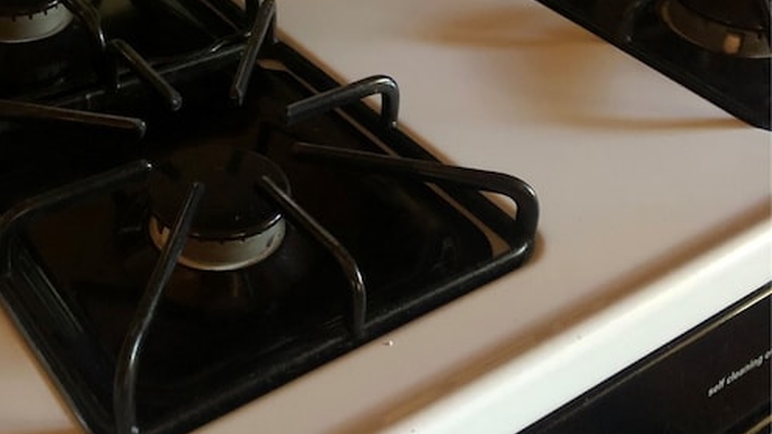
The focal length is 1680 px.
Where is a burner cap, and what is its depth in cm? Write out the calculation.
Pixel: (219, 208)
Edges: (152, 172), (281, 241)
Apparent size = sqrt((281 - 152)**2 + (241 - 172)**2) = 146 px
Real size ~ 6.7 cm
Depth = focal length * real size / apparent size = 1680 * 6.7 / 146 = 77.1 cm
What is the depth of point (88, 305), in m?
0.75
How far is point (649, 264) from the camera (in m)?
0.79
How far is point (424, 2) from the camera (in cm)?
100.0
